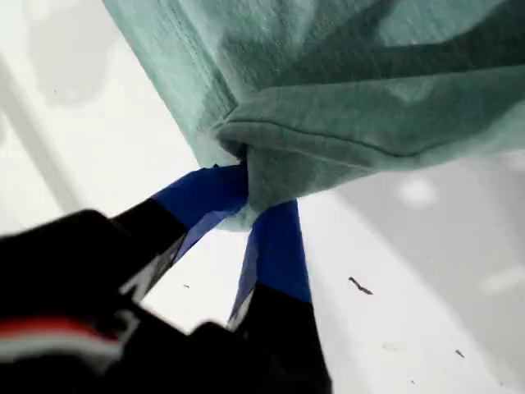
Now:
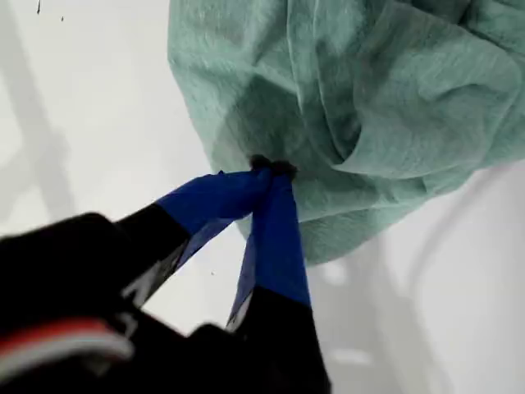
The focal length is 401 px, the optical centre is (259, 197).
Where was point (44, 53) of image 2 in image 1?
out of view
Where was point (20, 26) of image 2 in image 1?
out of view
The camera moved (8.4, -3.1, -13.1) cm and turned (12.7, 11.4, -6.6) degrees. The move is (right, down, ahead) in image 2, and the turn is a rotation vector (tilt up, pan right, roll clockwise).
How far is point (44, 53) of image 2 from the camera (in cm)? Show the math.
Same point in image 1: out of view, so can't triangulate
Depth: about 25.2 cm
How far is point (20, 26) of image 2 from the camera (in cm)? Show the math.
Same point in image 1: out of view, so can't triangulate
Depth: about 25.3 cm
